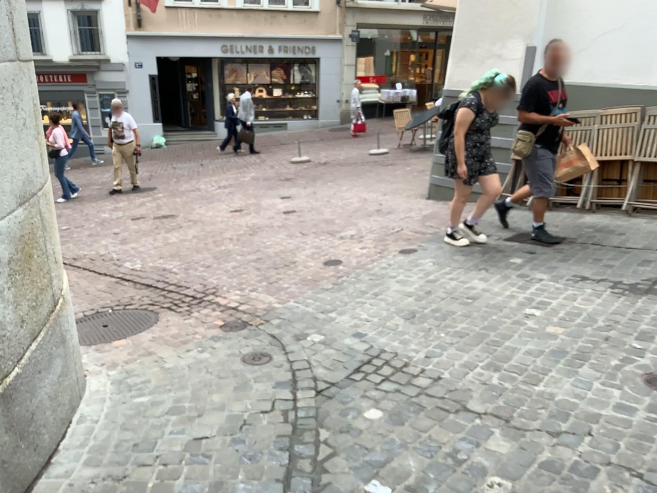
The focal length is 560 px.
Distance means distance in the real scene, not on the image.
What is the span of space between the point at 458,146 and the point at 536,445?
9.79ft

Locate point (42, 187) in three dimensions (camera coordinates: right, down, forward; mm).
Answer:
(-1132, -233, 2203)

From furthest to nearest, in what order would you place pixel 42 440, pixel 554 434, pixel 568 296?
1. pixel 568 296
2. pixel 554 434
3. pixel 42 440

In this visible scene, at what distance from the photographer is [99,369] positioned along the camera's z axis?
3.17m

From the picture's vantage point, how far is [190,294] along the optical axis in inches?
179

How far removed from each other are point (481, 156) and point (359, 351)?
229cm

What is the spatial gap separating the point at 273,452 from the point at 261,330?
57.7 inches

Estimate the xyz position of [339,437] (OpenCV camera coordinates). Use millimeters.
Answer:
(45, 817, 2390)

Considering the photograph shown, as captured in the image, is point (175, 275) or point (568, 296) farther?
point (175, 275)

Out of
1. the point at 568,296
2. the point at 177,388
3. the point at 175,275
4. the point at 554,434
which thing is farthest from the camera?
the point at 175,275

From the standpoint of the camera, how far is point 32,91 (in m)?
2.13

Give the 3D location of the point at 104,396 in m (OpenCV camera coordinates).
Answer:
(-1.12, 0.75, 2.79)

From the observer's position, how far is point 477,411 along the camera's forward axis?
2.50 metres

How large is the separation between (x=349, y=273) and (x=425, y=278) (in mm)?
677

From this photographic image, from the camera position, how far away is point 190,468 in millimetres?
2175

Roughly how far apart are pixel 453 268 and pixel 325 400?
6.94 feet

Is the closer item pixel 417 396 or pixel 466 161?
pixel 417 396

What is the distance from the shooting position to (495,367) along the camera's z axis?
287 cm

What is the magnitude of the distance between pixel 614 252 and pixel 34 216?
421cm

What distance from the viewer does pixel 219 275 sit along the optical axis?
489 cm

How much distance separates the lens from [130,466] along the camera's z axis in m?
2.18

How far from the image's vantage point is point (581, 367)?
2.78 meters

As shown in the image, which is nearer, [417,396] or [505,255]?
[417,396]
